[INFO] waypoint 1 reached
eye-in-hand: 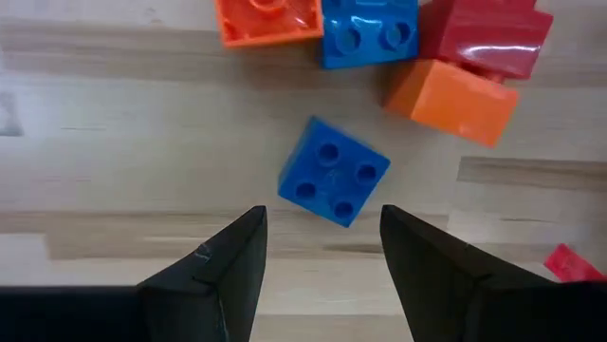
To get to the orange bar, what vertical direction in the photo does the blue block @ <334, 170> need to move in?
Up.
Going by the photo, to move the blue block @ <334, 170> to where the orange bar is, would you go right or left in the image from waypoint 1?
Right.
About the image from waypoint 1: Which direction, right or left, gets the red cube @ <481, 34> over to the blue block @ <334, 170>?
Left.
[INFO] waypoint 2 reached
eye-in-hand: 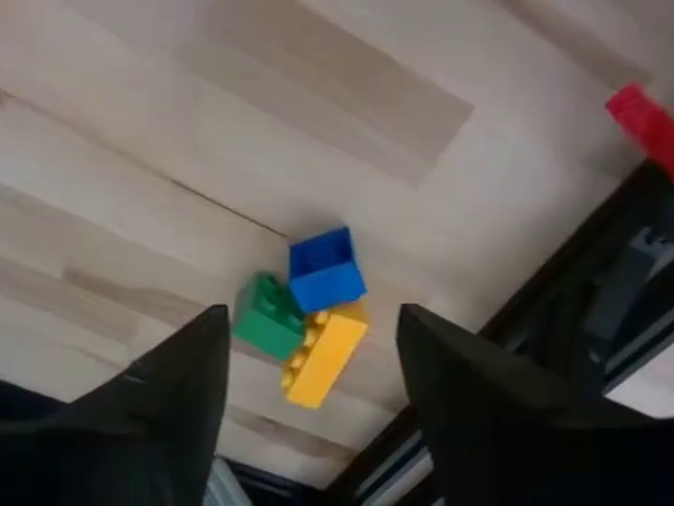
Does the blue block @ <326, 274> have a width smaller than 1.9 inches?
Yes.
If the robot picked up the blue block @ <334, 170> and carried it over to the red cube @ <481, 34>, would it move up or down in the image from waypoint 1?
Up.
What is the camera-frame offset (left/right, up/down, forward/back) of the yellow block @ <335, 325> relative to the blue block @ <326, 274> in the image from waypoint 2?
0.2 inches to the right, 1.0 inches down, 0.5 inches forward.
